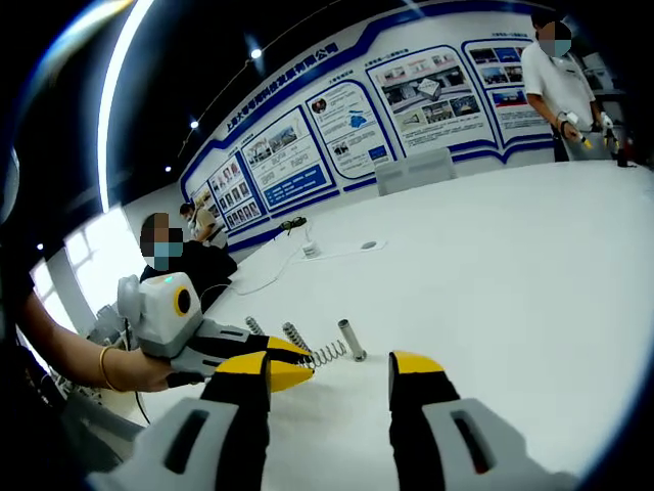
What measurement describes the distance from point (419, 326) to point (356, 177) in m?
2.207

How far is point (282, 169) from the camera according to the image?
257.8cm

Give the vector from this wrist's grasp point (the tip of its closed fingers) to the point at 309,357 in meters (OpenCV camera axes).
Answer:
(-0.025, 0.042, 0.069)

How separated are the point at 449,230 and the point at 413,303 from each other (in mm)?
238

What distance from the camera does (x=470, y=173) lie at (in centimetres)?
165.8

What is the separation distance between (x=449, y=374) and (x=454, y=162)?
2111 mm

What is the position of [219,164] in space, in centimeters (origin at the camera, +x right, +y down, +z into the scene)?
(-186.2, -148.6, 302.3)

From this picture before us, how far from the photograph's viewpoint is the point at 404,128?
5.686 feet

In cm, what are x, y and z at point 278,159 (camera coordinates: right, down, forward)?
(-67.2, -121.0, 252.4)

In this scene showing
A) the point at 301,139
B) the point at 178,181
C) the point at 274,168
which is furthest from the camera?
the point at 178,181

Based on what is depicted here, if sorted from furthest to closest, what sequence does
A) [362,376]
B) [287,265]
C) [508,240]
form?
1. [287,265]
2. [508,240]
3. [362,376]

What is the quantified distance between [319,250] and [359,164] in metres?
1.810

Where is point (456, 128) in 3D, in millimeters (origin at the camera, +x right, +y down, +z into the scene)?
(1167, -1160, 1498)

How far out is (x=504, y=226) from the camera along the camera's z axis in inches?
12.99

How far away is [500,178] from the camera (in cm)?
60.2

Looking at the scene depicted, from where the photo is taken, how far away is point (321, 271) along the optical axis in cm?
50.7

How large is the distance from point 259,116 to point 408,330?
2.984 meters

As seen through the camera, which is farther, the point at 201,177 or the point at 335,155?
the point at 201,177

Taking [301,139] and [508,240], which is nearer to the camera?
[508,240]

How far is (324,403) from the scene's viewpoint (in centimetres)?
18.6

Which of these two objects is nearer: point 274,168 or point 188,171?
point 274,168

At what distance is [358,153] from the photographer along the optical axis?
6.831 ft

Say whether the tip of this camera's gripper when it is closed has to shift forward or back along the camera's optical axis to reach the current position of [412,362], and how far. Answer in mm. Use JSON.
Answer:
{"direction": "back", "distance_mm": 42}

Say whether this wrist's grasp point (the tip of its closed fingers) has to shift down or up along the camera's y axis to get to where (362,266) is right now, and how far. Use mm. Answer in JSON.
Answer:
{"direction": "up", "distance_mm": 34}

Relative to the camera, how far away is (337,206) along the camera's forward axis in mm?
2528

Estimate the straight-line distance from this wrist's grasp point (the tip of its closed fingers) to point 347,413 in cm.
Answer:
10.3

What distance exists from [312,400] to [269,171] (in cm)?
290.2
